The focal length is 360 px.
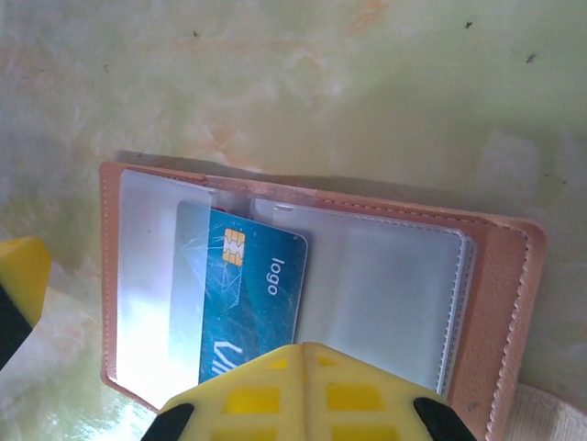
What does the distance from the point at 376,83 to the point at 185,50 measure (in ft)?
0.248

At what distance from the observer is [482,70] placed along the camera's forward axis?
8.8 centimetres

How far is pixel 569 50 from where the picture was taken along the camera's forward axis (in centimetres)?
7.9

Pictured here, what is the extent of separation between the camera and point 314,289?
0.111 m

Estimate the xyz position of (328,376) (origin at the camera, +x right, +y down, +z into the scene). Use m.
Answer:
(0.007, 0.032, 0.073)

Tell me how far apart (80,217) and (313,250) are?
129 millimetres

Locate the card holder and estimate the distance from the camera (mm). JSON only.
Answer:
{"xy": [495, 303], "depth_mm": 89}

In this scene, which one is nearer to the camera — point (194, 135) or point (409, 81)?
point (409, 81)

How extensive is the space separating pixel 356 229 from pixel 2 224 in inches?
8.82

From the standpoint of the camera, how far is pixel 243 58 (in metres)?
0.121

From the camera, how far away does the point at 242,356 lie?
12.5 centimetres

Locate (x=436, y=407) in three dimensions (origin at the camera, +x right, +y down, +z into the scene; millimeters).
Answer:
(24, 32, 61)

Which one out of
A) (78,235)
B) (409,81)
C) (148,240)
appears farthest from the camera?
(78,235)

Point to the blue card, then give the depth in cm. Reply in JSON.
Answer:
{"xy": [253, 303], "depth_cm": 12.0}

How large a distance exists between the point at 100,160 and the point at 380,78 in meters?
0.130

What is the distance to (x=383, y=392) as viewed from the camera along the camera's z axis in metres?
0.067

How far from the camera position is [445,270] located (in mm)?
93

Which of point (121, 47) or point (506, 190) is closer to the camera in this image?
point (506, 190)

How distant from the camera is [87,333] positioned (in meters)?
0.181
